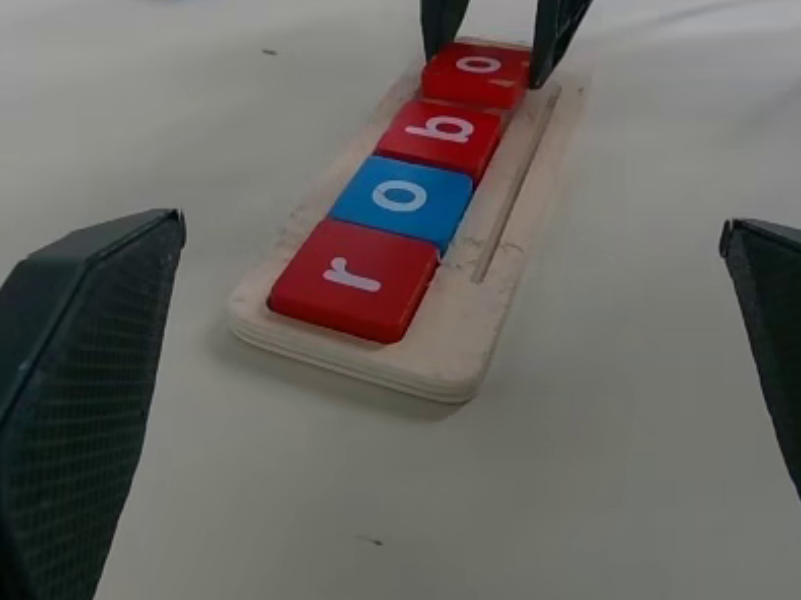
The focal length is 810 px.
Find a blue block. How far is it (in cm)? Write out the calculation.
Position in the image: (392, 197)
Edge pixels: (351, 181), (461, 216)
Size in the image = sqrt((461 - 351)^2 + (216 - 181)^2) = 115 px
True size: about 3.1 cm
Depth = focal length * true size / size in the image = 810 * 3.1 / 115 = 21.8 cm
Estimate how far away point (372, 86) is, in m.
0.28
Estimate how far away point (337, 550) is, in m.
0.14
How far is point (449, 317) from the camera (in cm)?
17.7
